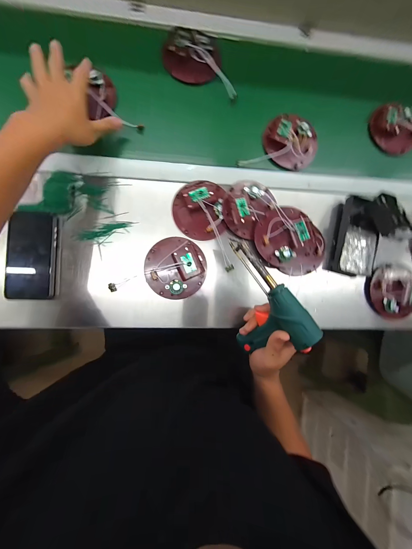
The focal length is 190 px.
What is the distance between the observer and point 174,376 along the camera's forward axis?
0.361m

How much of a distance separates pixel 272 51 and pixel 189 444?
0.810 meters

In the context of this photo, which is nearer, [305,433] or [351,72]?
[351,72]

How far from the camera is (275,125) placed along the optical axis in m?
0.414

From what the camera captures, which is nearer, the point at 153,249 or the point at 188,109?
the point at 153,249

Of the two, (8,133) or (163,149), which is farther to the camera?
(163,149)

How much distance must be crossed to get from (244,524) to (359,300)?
442mm

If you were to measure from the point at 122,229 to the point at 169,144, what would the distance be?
311mm

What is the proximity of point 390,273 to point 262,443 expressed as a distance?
44.1 centimetres

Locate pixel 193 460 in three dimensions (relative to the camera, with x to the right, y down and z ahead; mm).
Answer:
(-21, 300, 314)

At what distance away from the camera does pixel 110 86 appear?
0.392 meters

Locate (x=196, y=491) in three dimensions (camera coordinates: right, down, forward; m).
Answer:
(-0.014, 0.327, 0.293)

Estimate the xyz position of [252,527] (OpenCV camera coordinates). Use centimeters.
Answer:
(6.3, 34.5, 26.5)

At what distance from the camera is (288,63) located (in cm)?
44.6

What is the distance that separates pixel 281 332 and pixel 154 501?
0.304 m

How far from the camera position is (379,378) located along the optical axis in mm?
722

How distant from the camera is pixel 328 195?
1.575ft

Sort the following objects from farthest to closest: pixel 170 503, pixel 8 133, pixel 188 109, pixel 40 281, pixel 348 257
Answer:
pixel 188 109 → pixel 348 257 → pixel 40 281 → pixel 170 503 → pixel 8 133

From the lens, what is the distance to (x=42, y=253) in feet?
1.173

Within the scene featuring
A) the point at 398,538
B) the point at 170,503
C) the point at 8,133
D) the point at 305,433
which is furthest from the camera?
the point at 305,433

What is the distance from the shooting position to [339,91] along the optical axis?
45.4 cm

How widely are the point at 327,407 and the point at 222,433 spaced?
920mm

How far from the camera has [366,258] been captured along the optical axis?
411mm
